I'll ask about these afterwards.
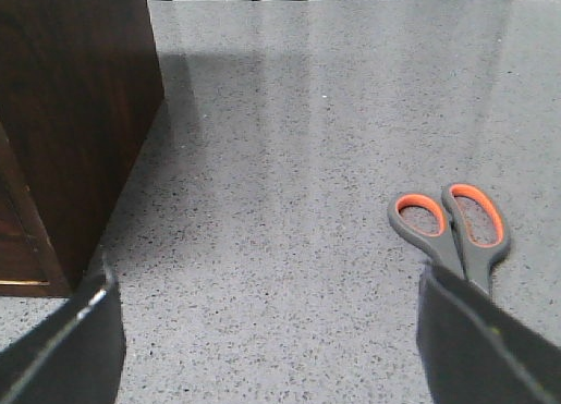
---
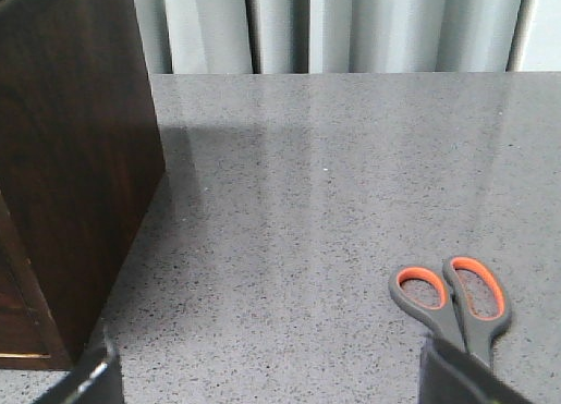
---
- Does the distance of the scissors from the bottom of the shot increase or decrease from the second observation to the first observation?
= increase
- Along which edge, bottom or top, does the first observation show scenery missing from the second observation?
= bottom
